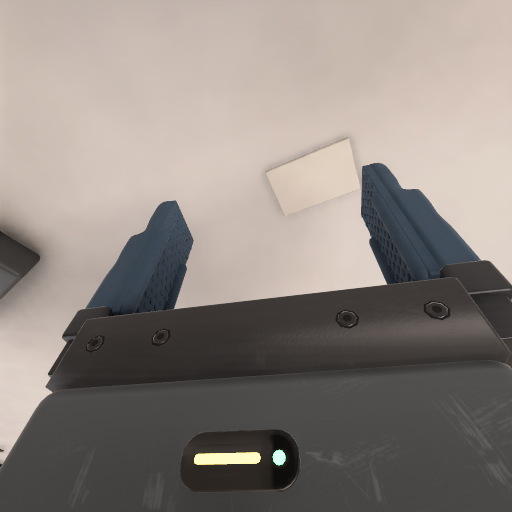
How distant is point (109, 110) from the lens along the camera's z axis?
0.180 metres

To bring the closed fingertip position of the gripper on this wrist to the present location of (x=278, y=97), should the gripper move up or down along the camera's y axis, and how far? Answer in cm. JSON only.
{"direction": "up", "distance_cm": 7.1}

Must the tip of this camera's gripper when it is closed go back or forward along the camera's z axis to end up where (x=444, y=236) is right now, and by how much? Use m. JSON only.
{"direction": "back", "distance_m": 0.065}

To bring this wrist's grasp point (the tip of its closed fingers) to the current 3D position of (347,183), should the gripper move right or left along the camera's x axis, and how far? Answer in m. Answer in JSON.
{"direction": "right", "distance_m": 0.059}

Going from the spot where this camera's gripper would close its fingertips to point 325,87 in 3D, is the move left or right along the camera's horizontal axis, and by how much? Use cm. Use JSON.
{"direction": "right", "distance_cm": 3.5}

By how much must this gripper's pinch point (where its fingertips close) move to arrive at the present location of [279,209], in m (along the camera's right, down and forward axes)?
(0.012, -0.010, 0.071)

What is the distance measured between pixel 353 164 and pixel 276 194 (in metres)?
0.057

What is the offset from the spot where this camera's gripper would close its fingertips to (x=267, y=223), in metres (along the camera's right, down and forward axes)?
(0.002, 0.000, 0.080)

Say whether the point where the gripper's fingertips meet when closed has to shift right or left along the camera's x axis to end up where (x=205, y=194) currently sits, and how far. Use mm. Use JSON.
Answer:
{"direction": "left", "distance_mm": 46}

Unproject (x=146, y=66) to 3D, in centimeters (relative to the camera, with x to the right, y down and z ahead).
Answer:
(-6.4, -11.0, 16.4)

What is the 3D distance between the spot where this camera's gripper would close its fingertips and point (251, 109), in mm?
71

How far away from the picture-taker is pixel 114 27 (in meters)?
0.153

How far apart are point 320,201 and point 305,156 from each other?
0.037 meters

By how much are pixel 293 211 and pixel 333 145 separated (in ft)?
0.181

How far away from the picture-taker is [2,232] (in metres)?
0.242

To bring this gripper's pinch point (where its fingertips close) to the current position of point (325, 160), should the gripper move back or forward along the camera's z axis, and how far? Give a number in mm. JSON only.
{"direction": "forward", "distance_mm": 42}

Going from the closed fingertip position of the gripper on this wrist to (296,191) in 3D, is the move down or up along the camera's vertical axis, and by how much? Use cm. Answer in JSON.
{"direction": "up", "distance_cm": 2.1}

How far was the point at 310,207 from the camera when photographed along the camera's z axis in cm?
22.0

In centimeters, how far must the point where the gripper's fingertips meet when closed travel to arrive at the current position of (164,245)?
5.9

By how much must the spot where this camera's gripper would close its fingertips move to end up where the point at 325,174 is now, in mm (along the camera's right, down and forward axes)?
(42, -31, 48)
